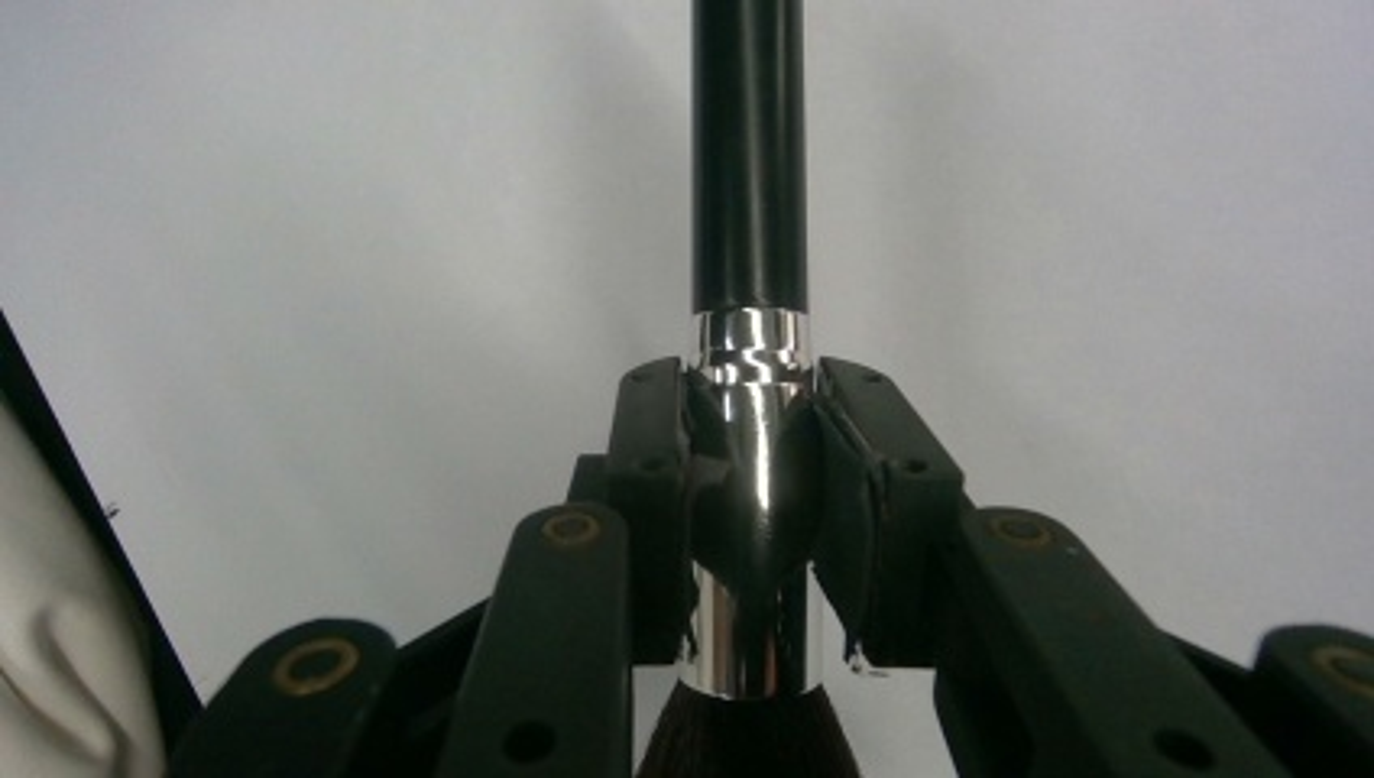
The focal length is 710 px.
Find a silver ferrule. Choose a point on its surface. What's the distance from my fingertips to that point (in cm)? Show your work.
Where the fingertips would meet: pixel (741, 429), depth ≈ 11.2 cm
Silver ferrule: pixel (750, 643), depth ≈ 8.3 cm
Forward = object depth - fingertip depth = 8.3 - 11.2 = -2.9 cm
Right of the fingertips ≈ -0.1 cm
Down from the fingertips ≈ 2.3 cm
Distance = √(forward² + right² + down²) = √((-2.9)² + (-0.1)² + 2.3²) = 3.7 cm
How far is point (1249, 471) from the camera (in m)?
0.158
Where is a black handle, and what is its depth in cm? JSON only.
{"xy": [756, 82], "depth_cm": 8.9}
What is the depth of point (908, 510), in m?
0.073
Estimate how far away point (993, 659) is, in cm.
6.1
